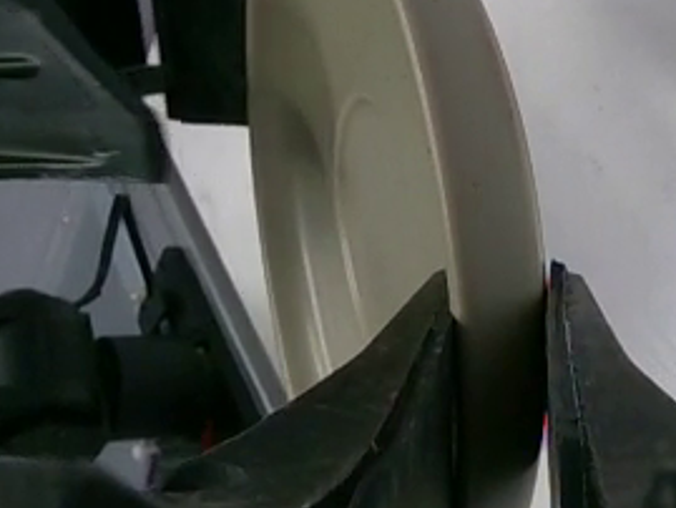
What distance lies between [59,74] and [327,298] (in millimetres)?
77

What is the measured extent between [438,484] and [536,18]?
347 mm

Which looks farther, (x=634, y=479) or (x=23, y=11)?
(x=23, y=11)

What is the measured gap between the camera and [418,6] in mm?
130

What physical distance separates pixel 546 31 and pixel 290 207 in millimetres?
209

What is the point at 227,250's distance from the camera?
662mm

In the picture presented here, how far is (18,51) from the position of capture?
0.729 feet

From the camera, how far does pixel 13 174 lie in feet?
0.768

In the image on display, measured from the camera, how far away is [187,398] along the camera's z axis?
62.4cm

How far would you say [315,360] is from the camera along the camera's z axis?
0.248 meters

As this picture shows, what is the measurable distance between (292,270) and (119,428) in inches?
15.05

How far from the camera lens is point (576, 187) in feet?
1.299

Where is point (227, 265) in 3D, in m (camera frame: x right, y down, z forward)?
(-0.067, 0.006, 0.661)

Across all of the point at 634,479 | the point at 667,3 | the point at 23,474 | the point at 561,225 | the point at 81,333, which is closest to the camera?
the point at 23,474

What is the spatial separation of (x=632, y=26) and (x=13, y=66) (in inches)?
9.50

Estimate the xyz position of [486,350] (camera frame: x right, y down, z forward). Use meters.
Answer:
(0.019, 0.012, 0.123)

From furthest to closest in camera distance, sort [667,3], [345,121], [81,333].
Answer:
[81,333]
[667,3]
[345,121]

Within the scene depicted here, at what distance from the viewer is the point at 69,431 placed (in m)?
0.574

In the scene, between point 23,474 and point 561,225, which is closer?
point 23,474

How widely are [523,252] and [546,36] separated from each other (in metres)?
0.310

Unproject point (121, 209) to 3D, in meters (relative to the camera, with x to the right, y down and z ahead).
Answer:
(-0.158, -0.035, 0.791)

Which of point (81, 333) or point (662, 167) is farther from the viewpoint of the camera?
point (81, 333)

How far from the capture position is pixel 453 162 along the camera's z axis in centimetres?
12.3
